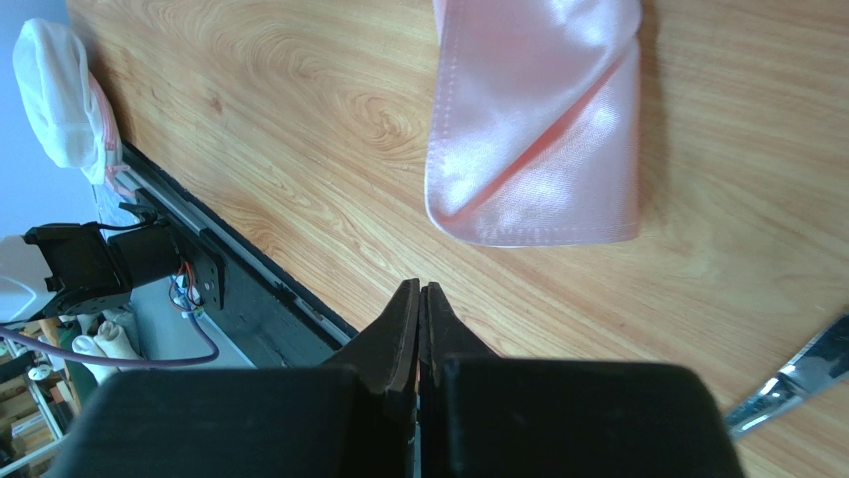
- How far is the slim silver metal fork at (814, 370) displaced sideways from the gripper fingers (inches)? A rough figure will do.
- 6 in to the right
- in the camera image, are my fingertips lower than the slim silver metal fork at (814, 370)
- no
